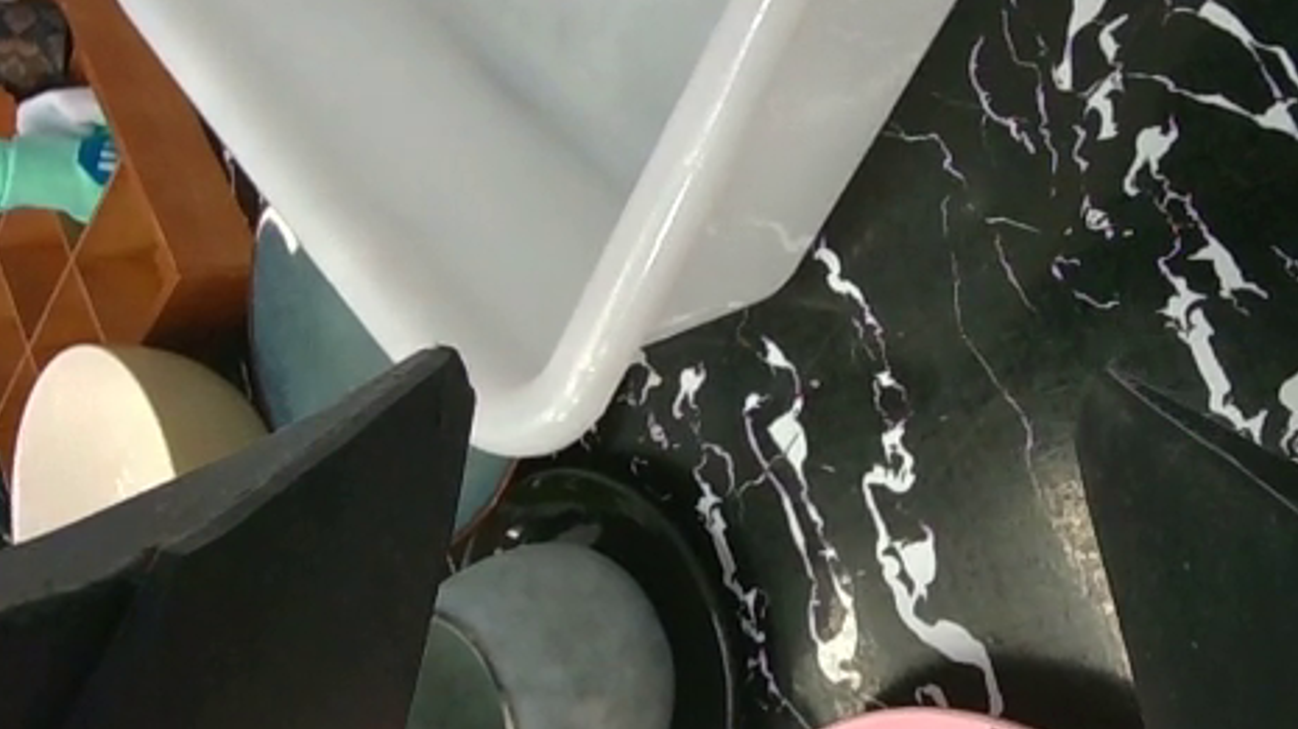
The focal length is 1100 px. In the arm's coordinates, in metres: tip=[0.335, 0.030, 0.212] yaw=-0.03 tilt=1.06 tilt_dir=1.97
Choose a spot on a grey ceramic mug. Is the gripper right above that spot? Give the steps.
Grey ceramic mug: pixel (542, 705)
Where the gripper would land: (1187, 339)
Offset right in the image ≈ -0.179 m
Offset up in the image ≈ -0.115 m
Image right, in the arm's axes = (cos(yaw), sin(yaw)) = (cos(-0.03), sin(-0.03)) = (1.000, -0.030)
Image up, in the arm's axes = (-sin(yaw), cos(yaw)) = (0.030, 1.000)
Move = offset right · image right + offset up · image up = -0.179 · (1.000, -0.030) + (-0.115) · (0.030, 1.000) = (-0.182, -0.110) m
Target = tip + move = (0.335, 0.030) + (-0.182, -0.110) = (0.153, -0.080) m
Length of the move = √((-0.182)² + (-0.110)²) = 0.213 m
Lined up (within 0.02 m)? 0.213 ≥ 0.02, so no
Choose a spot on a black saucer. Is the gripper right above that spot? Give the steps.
Black saucer: pixel (590, 509)
Where the gripper would land: (1187, 339)
Offset right in the image ≈ -0.219 m
Offset up in the image ≈ -0.068 m
Image right, in the arm's axes = (cos(yaw), sin(yaw)) = (cos(-0.03), sin(-0.03)) = (1.000, -0.030)
Image up, in the arm's axes = (-sin(yaw), cos(yaw)) = (0.030, 1.000)
Move = offset right · image right + offset up · image up = -0.219 · (1.000, -0.030) + (-0.068) · (0.030, 1.000) = (-0.221, -0.061) m
Target = tip + move = (0.335, 0.030) + (-0.221, -0.061) = (0.114, -0.031) m
Length of the move = √((-0.221)² + (-0.061)²) = 0.229 m
Lined up (within 0.02 m)? 0.229 ≥ 0.02, so no
